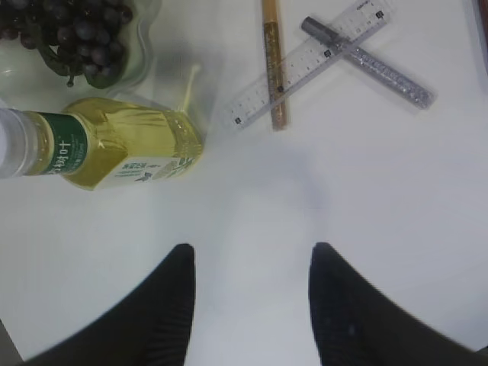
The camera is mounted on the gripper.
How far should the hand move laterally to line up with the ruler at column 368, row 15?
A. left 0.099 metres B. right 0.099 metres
B. right 0.099 metres
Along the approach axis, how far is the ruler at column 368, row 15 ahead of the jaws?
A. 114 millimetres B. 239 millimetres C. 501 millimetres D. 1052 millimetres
B. 239 millimetres
